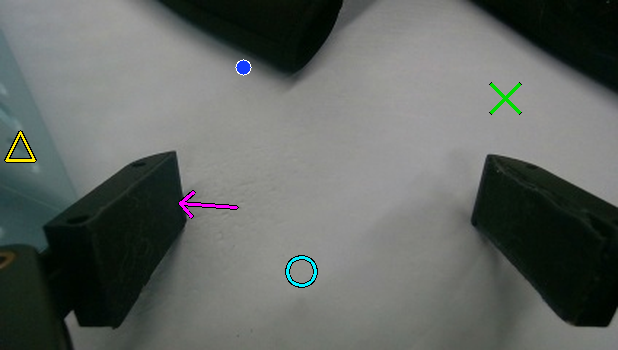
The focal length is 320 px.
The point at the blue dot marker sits 0.123m from the camera.
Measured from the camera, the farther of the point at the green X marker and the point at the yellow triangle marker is the point at the green X marker.
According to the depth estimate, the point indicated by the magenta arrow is 0.087m from the camera.
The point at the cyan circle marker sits 0.092m from the camera.
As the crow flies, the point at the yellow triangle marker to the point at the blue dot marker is 0.074m.
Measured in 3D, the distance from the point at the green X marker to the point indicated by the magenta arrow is 0.123m.
